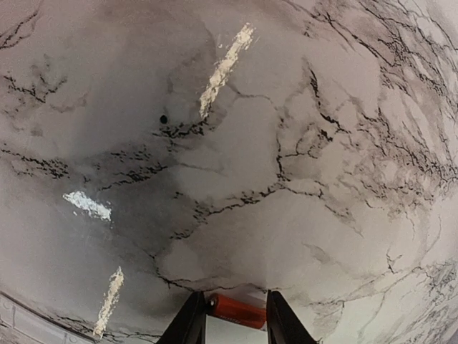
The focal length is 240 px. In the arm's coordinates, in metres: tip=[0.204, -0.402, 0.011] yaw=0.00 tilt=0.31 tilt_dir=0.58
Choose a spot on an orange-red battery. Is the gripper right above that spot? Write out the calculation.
Orange-red battery: at (237, 310)
Where the gripper would land: (233, 297)
Gap right in the picture ≈ 0.001 m
Gap up in the picture ≈ -0.006 m
Picture right, in the arm's axes = (cos(yaw), sin(yaw)) = (cos(0.00), sin(0.00)) = (1.000, 0.000)
Picture up, in the arm's axes = (-sin(yaw), cos(yaw)) = (0.000, 1.000)
Move = gap right * picture right + gap up * picture up = 0.001 * (1.000, 0.000) + (-0.006) * (0.000, 1.000) = (0.001, -0.006) m
Goal = tip + move = (0.204, -0.402) + (0.001, -0.006) = (0.205, -0.408) m
Length of the move = sqrt(0.001^2 + (-0.006)^2) = 0.006 m
Lined up (within 0.02 m)? 0.006 < 0.02, so yes
